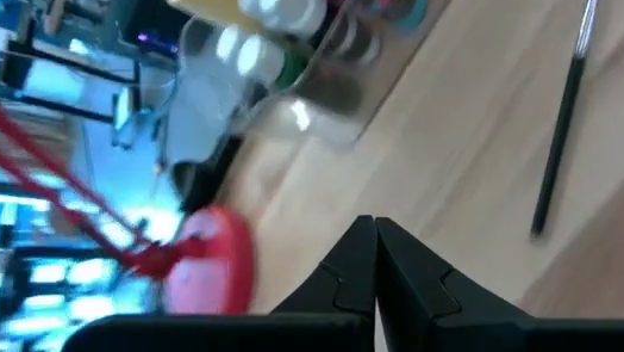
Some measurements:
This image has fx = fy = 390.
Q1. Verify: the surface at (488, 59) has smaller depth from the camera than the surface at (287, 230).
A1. Yes

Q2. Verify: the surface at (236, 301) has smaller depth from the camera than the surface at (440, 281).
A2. No

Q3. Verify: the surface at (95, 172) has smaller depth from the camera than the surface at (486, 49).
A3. No

